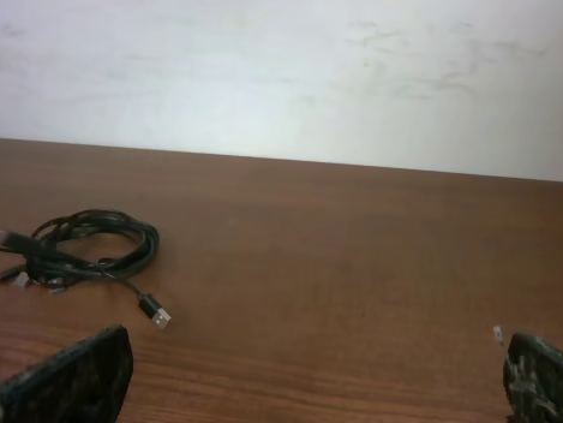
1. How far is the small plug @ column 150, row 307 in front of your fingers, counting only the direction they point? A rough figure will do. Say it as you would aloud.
One hundred eighty-nine millimetres
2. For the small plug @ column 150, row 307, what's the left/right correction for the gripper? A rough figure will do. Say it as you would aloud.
One hundred forty-five millimetres to the left
